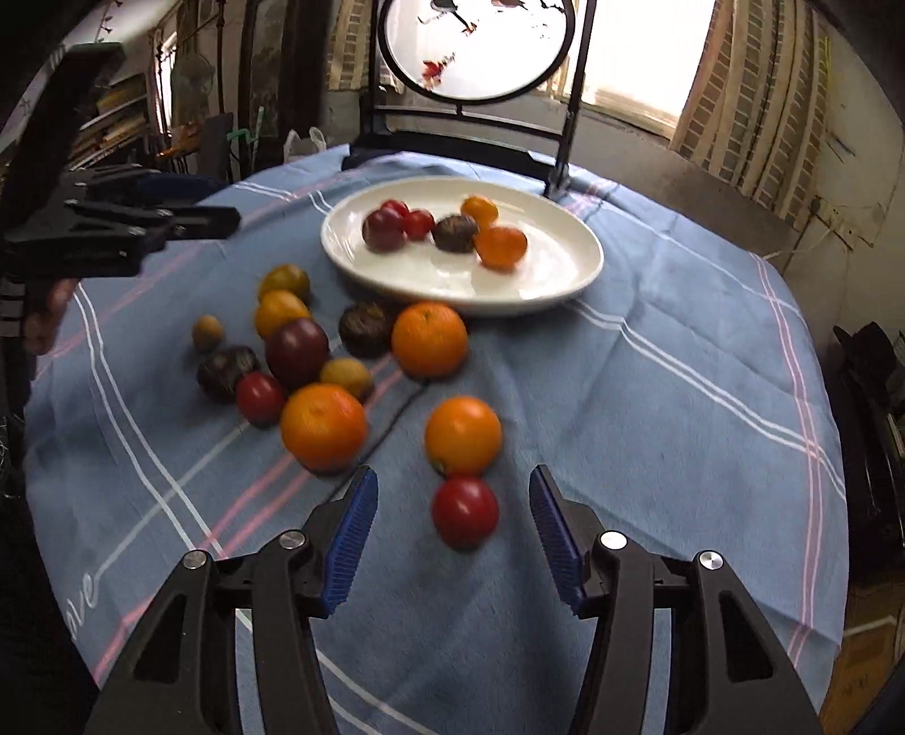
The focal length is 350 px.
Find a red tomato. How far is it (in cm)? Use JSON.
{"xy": [466, 511], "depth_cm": 13.7}
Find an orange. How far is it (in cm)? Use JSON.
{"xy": [464, 433], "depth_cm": 15.6}
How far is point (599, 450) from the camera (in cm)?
18.9
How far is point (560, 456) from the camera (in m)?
0.185
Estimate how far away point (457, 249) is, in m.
0.295
